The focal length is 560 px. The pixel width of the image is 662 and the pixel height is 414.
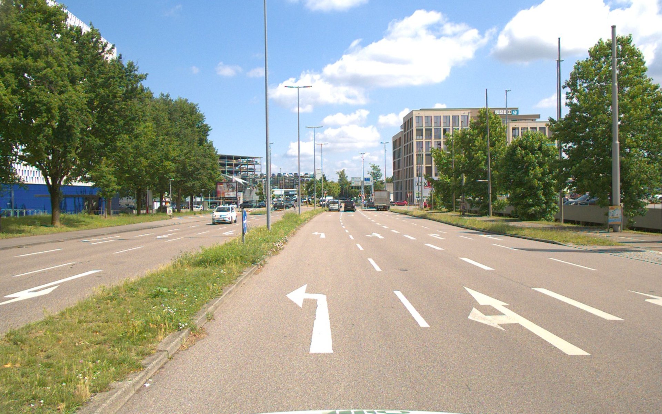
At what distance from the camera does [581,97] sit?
97.8 feet

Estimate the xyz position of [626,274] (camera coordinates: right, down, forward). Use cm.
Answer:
(706, 164, 1354)

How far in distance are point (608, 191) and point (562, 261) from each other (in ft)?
62.9

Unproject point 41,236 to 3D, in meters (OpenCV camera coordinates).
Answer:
(-17.80, 1.90, 33.64)

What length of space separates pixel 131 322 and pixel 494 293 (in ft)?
21.5

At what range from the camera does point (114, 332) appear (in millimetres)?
6139

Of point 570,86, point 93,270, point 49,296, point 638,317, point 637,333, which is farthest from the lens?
point 570,86

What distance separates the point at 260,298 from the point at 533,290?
5105 mm

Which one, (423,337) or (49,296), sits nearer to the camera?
(423,337)

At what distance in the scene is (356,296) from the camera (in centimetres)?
953

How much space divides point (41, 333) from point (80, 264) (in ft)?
33.1

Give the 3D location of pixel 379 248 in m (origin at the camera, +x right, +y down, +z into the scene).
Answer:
(1.51, 1.53, 19.75)

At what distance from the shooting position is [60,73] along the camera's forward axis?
101 ft

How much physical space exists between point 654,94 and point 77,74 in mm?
33864

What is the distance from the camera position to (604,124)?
31.0 meters

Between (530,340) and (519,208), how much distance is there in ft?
126

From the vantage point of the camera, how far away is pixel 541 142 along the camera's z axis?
43384mm

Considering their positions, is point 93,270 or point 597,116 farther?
point 597,116

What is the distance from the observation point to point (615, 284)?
463 inches

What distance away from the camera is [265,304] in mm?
8712

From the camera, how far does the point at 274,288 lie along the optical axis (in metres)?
10.3

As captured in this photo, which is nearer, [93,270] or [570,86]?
[93,270]

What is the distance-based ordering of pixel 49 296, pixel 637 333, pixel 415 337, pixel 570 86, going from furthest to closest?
pixel 570 86 > pixel 49 296 > pixel 637 333 > pixel 415 337
